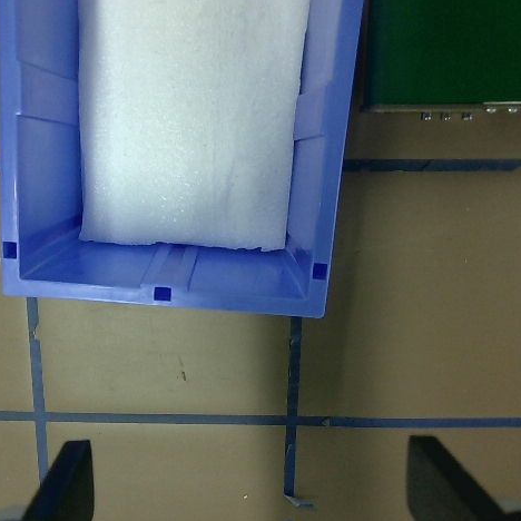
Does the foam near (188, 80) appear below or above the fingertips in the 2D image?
above

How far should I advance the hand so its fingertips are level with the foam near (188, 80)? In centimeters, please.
about 24.1 cm

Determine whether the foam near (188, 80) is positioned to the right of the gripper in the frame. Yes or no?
no

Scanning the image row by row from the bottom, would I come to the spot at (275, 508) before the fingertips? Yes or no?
yes

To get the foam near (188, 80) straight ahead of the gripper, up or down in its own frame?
up

